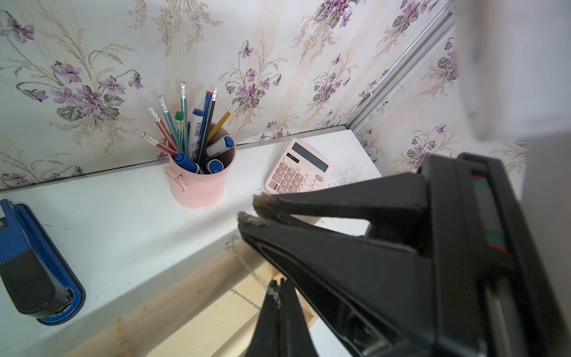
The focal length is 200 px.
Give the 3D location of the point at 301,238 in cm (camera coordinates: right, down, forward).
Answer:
(0.8, 2.3, 8.0)

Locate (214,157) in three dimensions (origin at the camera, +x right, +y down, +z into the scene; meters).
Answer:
(-0.110, -0.029, 0.326)

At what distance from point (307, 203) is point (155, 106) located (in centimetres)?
31.6

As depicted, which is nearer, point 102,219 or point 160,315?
point 160,315

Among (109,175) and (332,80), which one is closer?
(109,175)

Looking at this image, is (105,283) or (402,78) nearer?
(105,283)

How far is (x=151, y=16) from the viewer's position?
0.222m

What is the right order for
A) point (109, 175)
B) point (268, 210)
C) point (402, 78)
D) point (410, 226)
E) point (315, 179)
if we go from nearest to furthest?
point (410, 226) → point (268, 210) → point (109, 175) → point (315, 179) → point (402, 78)

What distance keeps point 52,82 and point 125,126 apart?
0.089 meters

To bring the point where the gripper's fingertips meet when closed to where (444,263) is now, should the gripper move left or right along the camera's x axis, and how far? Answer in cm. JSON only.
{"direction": "right", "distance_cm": 4.6}

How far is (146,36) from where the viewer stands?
0.765ft

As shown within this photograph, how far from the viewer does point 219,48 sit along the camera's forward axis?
0.940 ft

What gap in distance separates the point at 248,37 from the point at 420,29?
0.437 m

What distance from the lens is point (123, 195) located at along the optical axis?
32.0cm

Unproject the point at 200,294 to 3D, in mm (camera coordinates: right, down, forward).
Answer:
(-39, 53, 96)

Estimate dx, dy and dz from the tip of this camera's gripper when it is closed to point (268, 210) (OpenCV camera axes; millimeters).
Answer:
(-7, -34, 7)

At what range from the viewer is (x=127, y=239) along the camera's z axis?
0.297 meters

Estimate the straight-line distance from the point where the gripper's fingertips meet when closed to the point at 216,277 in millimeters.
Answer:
34

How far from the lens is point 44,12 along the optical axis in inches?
7.13

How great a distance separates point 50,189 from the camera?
28.8 centimetres

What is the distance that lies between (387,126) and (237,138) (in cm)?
47.5

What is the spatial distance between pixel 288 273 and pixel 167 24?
286mm

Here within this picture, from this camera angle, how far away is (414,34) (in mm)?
478

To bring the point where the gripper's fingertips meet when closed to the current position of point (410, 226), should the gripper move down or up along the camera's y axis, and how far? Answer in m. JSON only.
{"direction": "up", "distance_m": 0.033}

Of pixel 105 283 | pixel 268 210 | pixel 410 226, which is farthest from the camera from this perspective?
pixel 105 283

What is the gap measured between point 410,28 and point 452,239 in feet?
1.867

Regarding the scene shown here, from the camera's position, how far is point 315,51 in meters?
0.383
